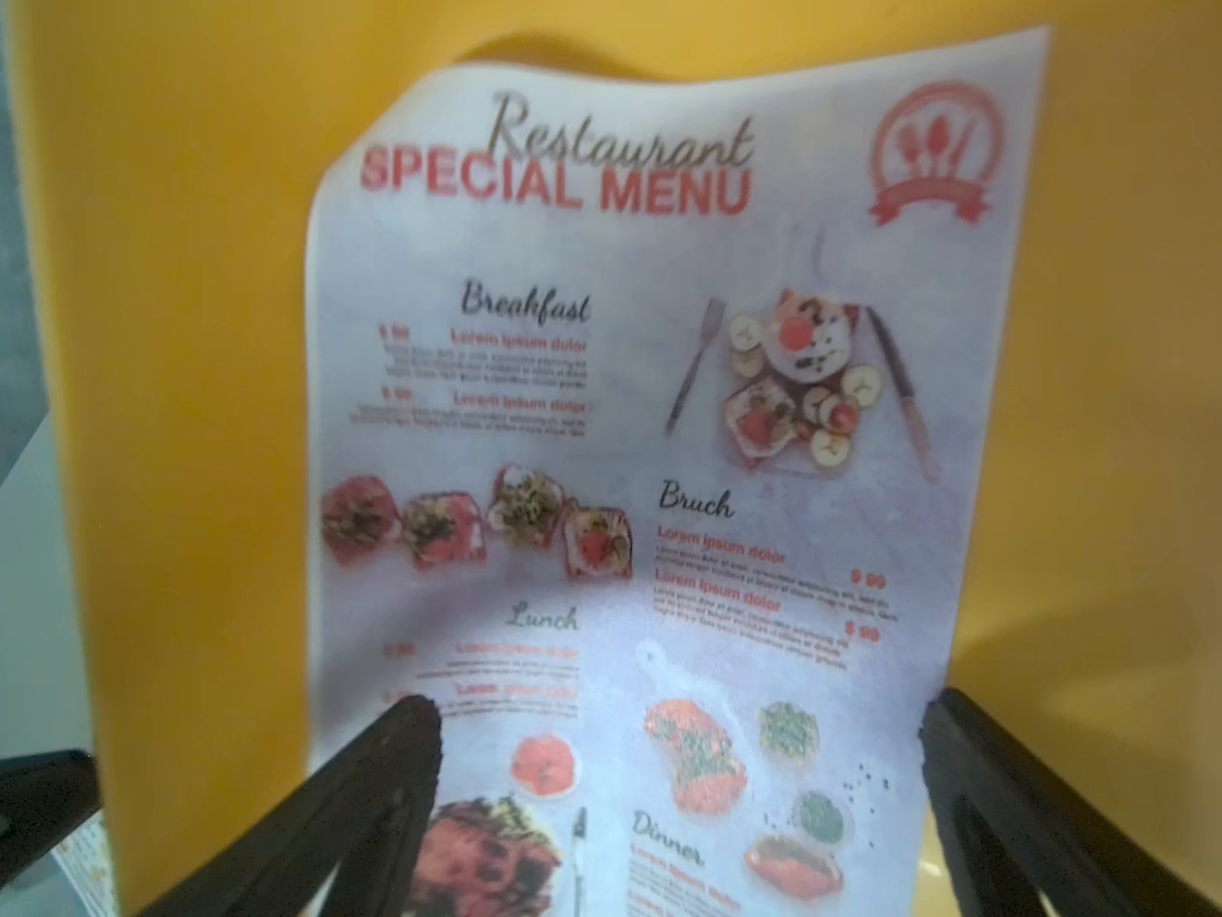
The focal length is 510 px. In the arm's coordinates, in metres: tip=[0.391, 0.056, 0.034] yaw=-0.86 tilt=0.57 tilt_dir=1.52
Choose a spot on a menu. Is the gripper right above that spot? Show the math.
Menu: pixel (657, 303)
Where the gripper would land: (730, 671)
Offset right in the picture: about -0.014 m
Offset up in the picture: about 0.077 m
Picture right, in the arm's axes = (cos(yaw), sin(yaw)) = (cos(-0.86), sin(-0.86)) = (0.652, -0.758)
Picture up, in the arm's axes = (-sin(yaw), cos(yaw)) = (0.758, 0.652)
Move = offset right * picture right + offset up * picture up = -0.014 * (0.652, -0.758) + 0.077 * (0.758, 0.652) = (0.049, 0.061) m
Target = tip + move = (0.391, 0.056) + (0.049, 0.061) = (0.440, 0.117) m
Distance to move = sqrt(0.049^2 + 0.061^2) = 0.078 m
Lined up (within 0.02 m)? 0.078 >= 0.02, so no
